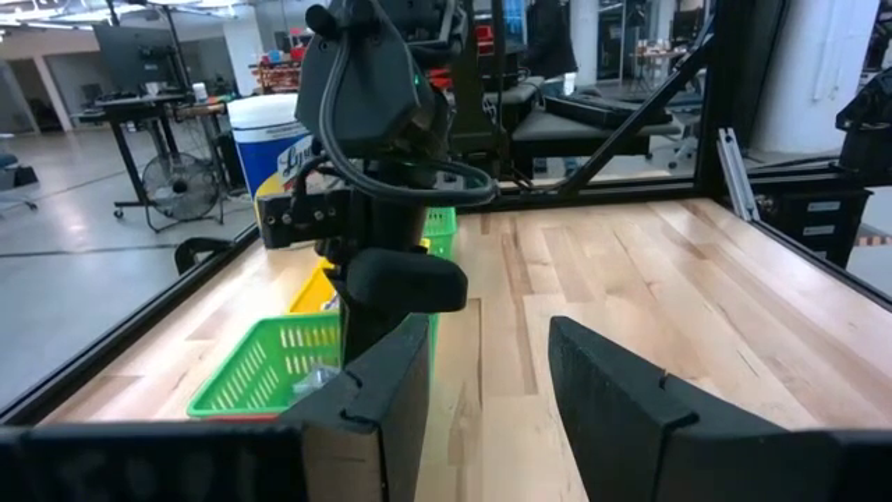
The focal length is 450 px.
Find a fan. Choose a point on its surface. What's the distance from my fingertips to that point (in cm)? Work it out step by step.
Where the fingertips would meet: pixel (492, 334), depth ≈ 11.0 cm
Fan: pixel (181, 183), depth ≈ 349.6 cm
Ahead = object depth - fingertip depth = 349.6 - 11.0 = 338.6 cm
Right of the fingertips ≈ -210.3 cm
Down from the fingertips ≈ -58.4 cm
Straight-line distance = sqrt(ahead^2 + right^2 + down^2) = sqrt(338.6^2 + (-210.3)^2 + (-58.4)^2) = 402.8 cm
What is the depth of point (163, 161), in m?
3.455
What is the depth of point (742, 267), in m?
0.548
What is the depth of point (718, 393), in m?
0.363
